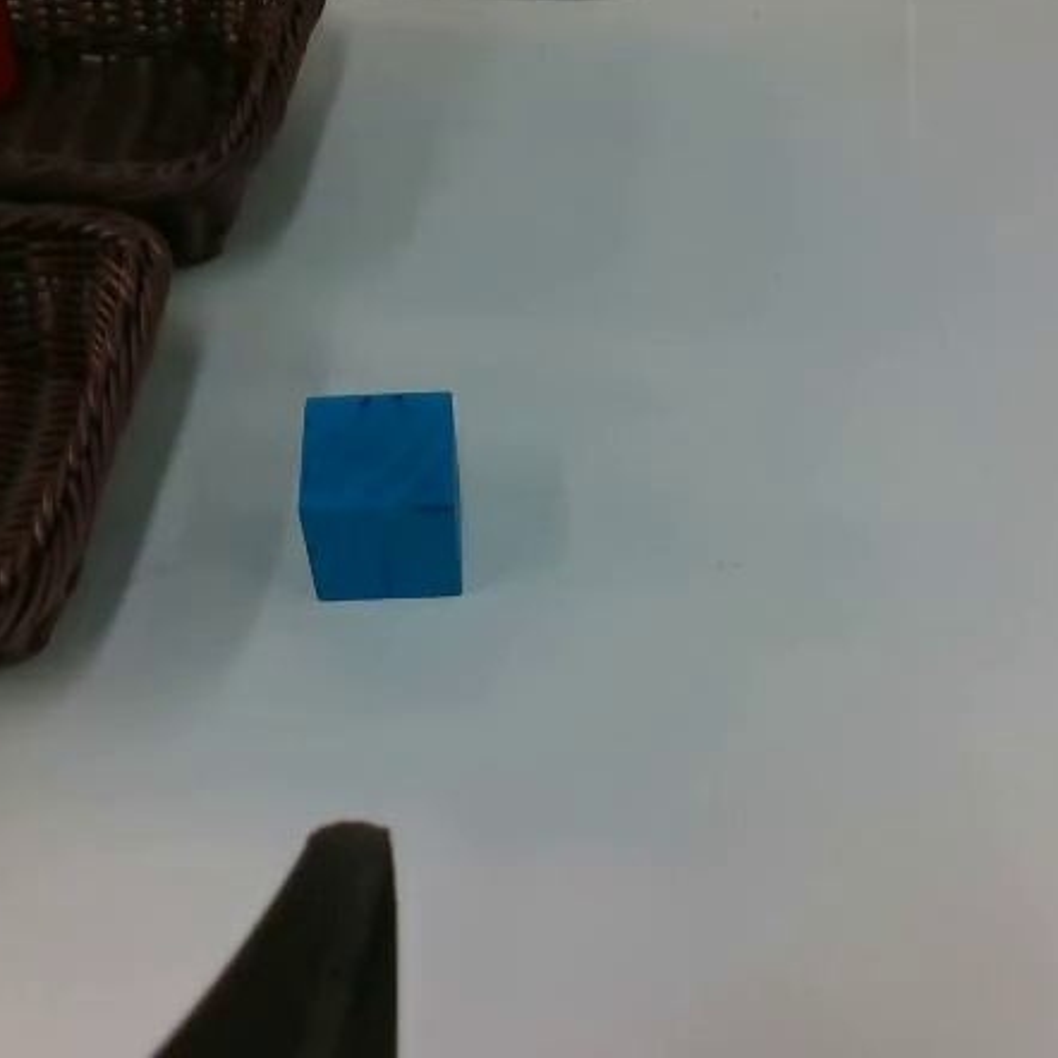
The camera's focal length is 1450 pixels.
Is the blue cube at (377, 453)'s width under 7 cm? yes
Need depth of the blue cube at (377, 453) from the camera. 46.3 cm
